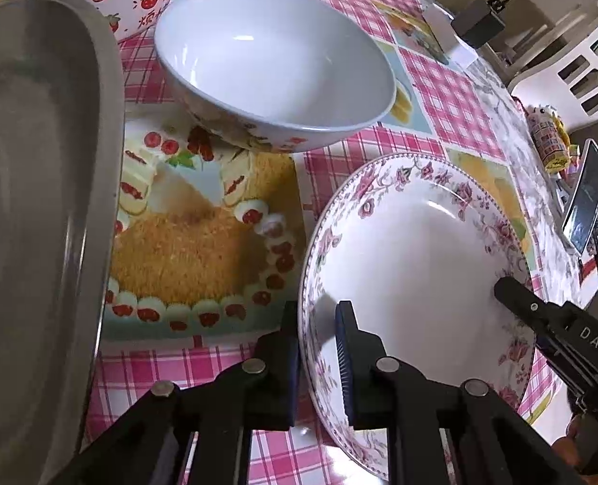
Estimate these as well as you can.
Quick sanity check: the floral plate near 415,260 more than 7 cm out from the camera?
Yep
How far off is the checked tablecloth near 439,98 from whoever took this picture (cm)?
~23.4 cm
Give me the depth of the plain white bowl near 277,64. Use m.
~0.146 m
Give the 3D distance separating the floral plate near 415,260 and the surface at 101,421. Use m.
~0.179 m
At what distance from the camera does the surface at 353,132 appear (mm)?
~103 mm
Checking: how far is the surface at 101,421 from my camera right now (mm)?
~85 mm
